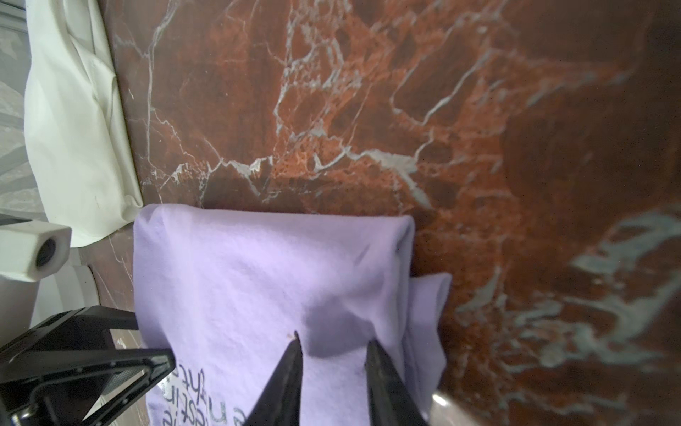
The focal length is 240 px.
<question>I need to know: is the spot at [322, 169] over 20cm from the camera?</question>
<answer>No.</answer>
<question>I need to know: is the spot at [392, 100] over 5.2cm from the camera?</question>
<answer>Yes.</answer>
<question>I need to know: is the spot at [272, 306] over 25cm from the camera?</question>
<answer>No.</answer>
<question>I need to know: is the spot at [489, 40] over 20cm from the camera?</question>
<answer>No.</answer>
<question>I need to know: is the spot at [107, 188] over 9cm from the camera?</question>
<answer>Yes.</answer>
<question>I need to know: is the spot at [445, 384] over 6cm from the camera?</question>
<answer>Yes.</answer>
